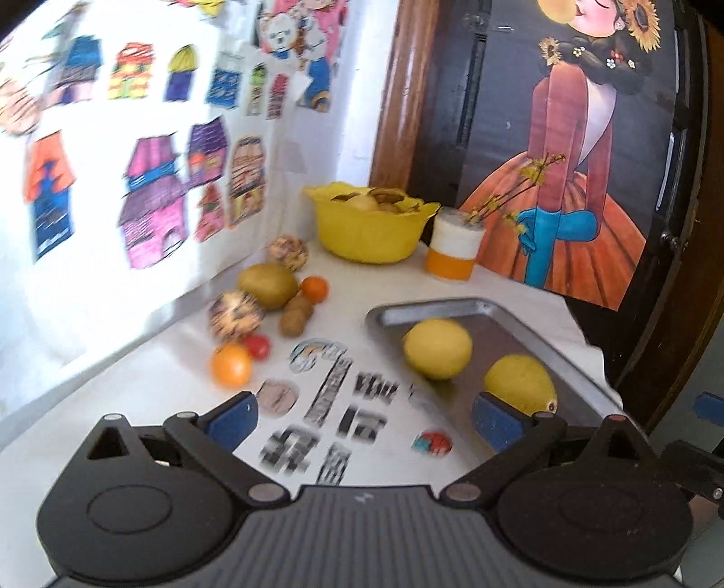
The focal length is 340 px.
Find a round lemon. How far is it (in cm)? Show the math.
Pixel: (436, 348)
Edges: (414, 324), (461, 371)
Apparent size = sqrt((461 - 414)^2 + (371 - 324)^2) = 66 px
Real size ≈ 6.0 cm
Depth = focal length * real size / apparent size = 340 * 6.0 / 66 = 30.9 cm
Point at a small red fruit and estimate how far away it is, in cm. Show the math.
Pixel: (257, 346)
Edges: (249, 334), (267, 357)
Apparent size = sqrt((267 - 249)^2 + (357 - 334)^2) = 29 px
Real size ≈ 2.6 cm
Depth = focal length * real size / apparent size = 340 * 2.6 / 29 = 30.5 cm
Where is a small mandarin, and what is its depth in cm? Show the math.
Pixel: (314, 290)
Edges: (305, 278), (325, 298)
Apparent size = sqrt((325 - 305)^2 + (298 - 278)^2) = 28 px
Real size ≈ 3.4 cm
Depth = focal length * real size / apparent size = 340 * 3.4 / 28 = 41.3 cm
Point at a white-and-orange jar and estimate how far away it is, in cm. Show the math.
Pixel: (453, 251)
Edges: (448, 279), (462, 211)
Apparent size = sqrt((462 - 448)^2 + (279 - 211)^2) = 69 px
Real size ≈ 11.1 cm
Depth = focal length * real size / apparent size = 340 * 11.1 / 69 = 54.7 cm
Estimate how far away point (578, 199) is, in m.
0.726
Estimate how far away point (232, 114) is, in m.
0.281
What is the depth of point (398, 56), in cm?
49.4
